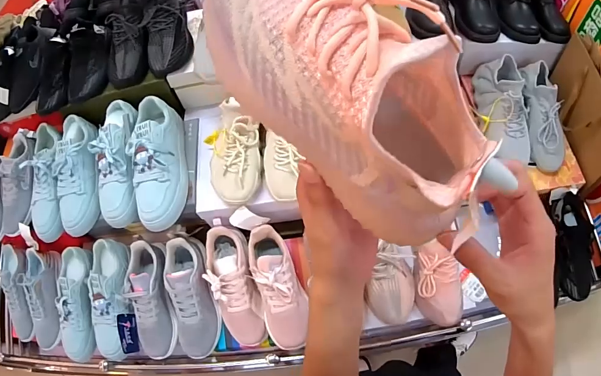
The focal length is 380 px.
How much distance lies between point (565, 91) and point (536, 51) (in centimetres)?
11.5

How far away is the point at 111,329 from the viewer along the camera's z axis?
652 millimetres

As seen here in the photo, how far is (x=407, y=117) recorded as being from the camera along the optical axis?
235 millimetres

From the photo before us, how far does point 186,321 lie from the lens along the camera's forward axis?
0.659 metres

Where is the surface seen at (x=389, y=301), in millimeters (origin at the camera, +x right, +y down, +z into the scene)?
(160, 209, 654)

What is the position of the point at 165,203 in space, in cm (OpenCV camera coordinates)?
(-24.4, 2.6, 64.6)

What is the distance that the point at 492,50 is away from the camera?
70.5 centimetres

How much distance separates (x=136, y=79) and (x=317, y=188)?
1.953ft

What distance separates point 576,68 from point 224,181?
77.4cm

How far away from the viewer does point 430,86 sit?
8.24 inches

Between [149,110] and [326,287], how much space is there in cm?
59.3

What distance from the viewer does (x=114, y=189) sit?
2.152 feet

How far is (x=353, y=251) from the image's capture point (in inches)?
11.74

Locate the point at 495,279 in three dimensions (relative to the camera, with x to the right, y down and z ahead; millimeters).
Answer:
(132, 63, 227)

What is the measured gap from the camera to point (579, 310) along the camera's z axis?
1.360 metres

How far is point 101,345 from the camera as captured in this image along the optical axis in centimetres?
65.3
